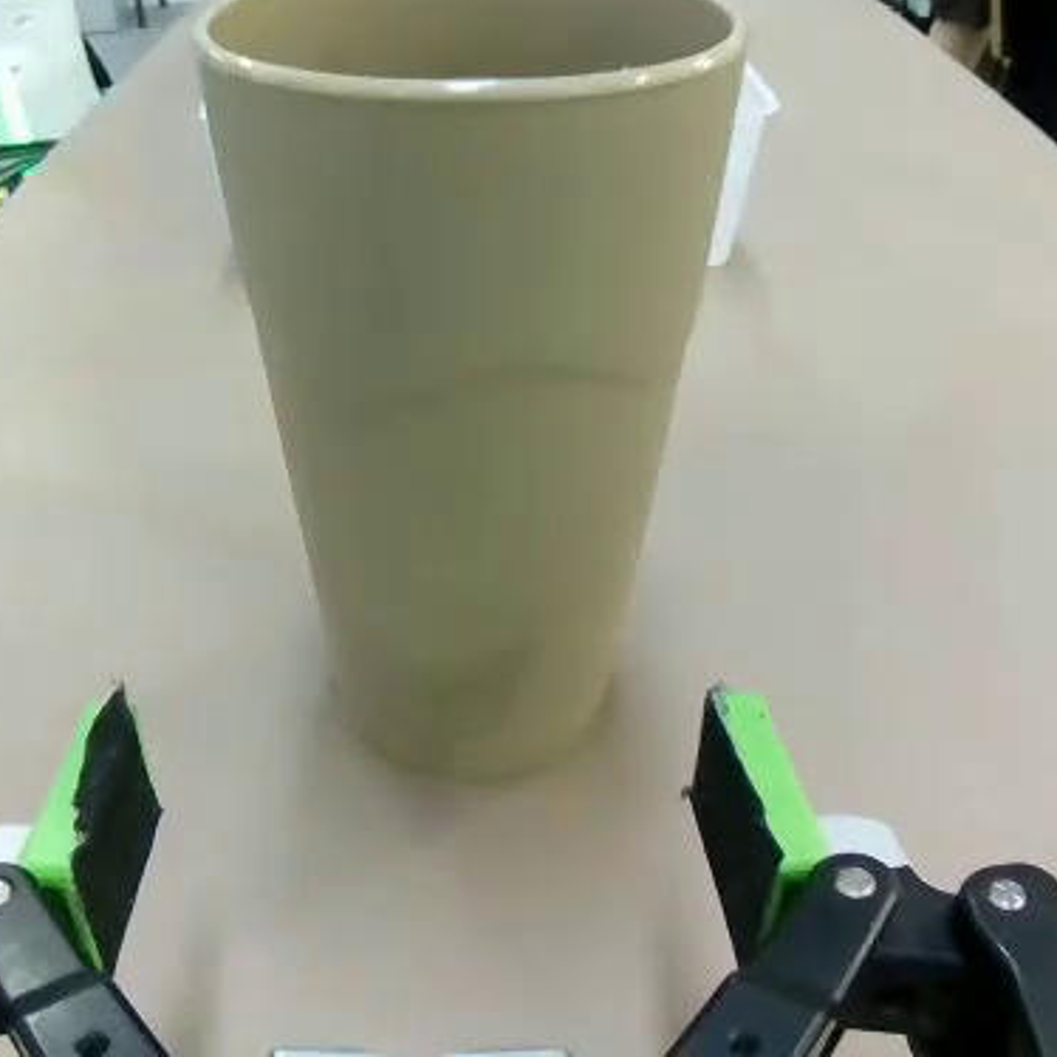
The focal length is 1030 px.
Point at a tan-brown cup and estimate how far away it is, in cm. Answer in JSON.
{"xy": [470, 145], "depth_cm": 12.2}
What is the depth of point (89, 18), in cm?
359.9
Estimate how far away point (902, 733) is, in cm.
21.7
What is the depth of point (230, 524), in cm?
28.7
